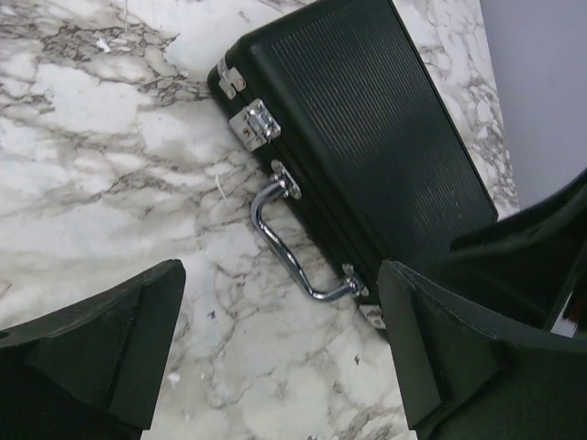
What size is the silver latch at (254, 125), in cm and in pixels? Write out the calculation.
Actual size ~ 2.8 cm
Opposite edges: (243, 109), (266, 142)
Size in the image = sqrt((266 - 243)**2 + (142 - 109)**2) = 40 px
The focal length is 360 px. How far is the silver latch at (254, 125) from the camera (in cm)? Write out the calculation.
Depth = focal length * actual size / size in the image = 360 * 2.8 / 40 = 25.2 cm
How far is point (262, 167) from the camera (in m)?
0.29
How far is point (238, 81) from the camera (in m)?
0.24
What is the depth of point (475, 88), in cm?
58.7
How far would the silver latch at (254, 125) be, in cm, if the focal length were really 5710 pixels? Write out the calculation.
Depth = focal length * actual size / size in the image = 5710 * 2.8 / 40 = 399.7 cm
